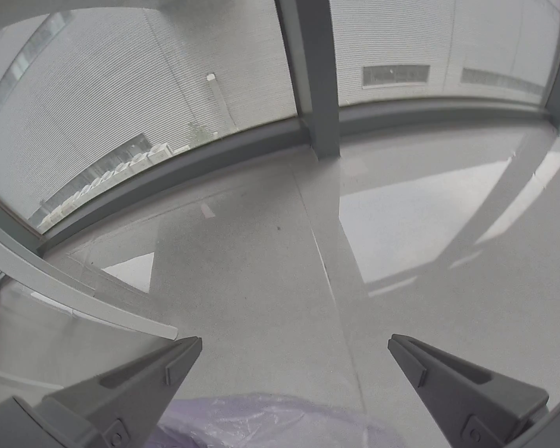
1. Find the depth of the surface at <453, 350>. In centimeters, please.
Roughly 22.9 cm.
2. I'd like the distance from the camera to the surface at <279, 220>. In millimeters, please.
453 mm.
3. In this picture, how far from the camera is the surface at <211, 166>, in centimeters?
About 61.6 cm.
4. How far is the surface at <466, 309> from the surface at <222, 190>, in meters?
Around 0.626 m, point to point.
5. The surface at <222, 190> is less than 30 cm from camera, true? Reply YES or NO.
NO
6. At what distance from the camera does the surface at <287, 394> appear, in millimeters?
It's roughly 258 mm from the lens.
